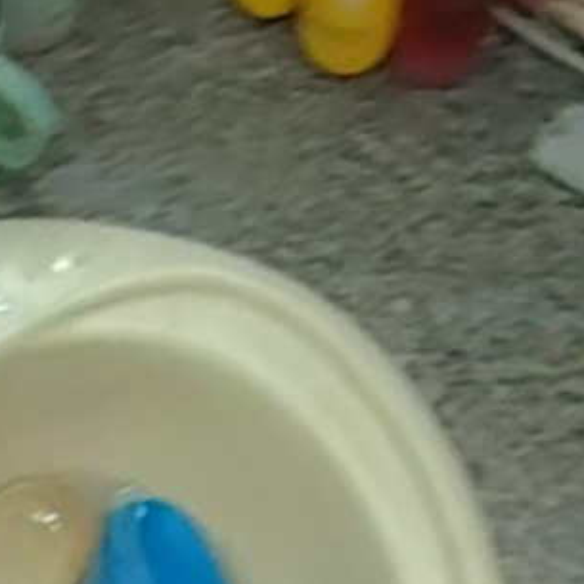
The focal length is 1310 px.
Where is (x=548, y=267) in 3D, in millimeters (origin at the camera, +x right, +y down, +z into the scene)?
(129, -12, 678)

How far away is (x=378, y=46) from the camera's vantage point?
68.9 cm

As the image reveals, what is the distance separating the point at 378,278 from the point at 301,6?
5.82 inches

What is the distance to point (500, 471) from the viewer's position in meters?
0.627

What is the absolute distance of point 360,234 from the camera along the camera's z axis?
2.190 ft

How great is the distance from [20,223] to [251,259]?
118 millimetres

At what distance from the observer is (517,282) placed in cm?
67.3

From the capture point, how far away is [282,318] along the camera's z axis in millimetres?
634

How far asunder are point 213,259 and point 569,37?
0.222 metres

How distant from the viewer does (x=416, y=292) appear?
26.02 inches

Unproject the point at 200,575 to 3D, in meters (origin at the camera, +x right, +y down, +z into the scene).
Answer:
(-0.047, 0.145, 0.665)

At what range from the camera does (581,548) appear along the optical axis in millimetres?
616

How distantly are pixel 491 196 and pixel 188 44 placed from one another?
17.6 cm

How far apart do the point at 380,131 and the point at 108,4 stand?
6.38 inches

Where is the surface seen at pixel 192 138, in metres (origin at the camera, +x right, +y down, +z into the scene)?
(-0.053, -0.081, 0.693)

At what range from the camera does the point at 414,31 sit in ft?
2.271

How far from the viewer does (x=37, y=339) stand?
61.2 cm
